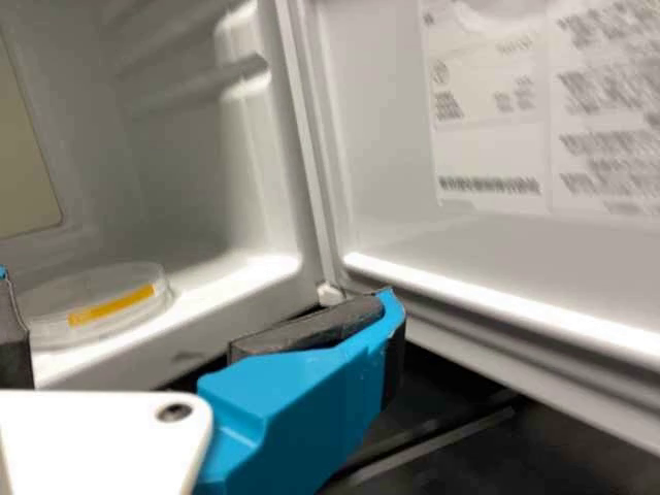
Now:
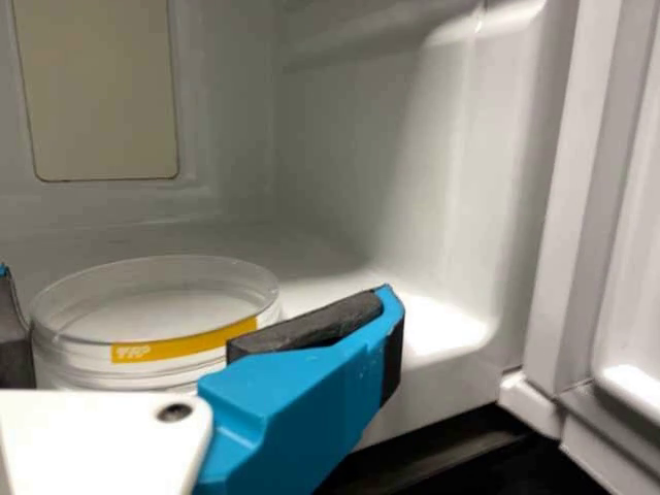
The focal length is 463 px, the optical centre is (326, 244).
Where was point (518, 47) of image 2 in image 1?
[265, 102]
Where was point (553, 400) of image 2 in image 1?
[339, 289]
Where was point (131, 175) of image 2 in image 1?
[22, 230]
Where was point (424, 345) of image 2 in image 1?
[263, 279]
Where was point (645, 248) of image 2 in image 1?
[343, 194]
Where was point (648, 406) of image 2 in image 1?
[360, 268]
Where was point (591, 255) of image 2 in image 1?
[328, 204]
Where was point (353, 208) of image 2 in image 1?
[208, 213]
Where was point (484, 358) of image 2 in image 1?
[301, 279]
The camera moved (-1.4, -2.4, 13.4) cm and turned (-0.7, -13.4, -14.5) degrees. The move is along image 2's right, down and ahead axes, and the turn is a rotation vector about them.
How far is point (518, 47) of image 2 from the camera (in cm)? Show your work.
In image 1: (265, 102)
Lens distortion: small
Without the rotation = (265, 102) rotated by (0.7, 13.4, 14.5) degrees = (411, 98)
Disparity in x = 411 - 518 = -107 px
Pixels from centre = 411 - 326 = 85 px
Depth = (focal length * move right - pixels from centre * move ahead) / disparity = (463 * (-1.4) - 85 * 13.4) / (-107) = (-648.2 - 1139) / (-107) = -1787.2 / (-107) = 16.7 cm
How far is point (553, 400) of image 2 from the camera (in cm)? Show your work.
In image 1: (339, 289)
Lens distortion: small
Without the rotation = (339, 289) rotated by (0.7, 13.4, 14.5) degrees = (437, 301)
Disparity in x = 437 - 553 = -116 px
Pixels from centre = 437 - 326 = 111 px
Depth = (focal length * move right - pixels from centre * move ahead) / disparity = (463 * (-1.4) - 111 * 13.4) / (-116) = (-648.2 - 1487.4) / (-116) = -2135.6 / (-116) = 18.4 cm
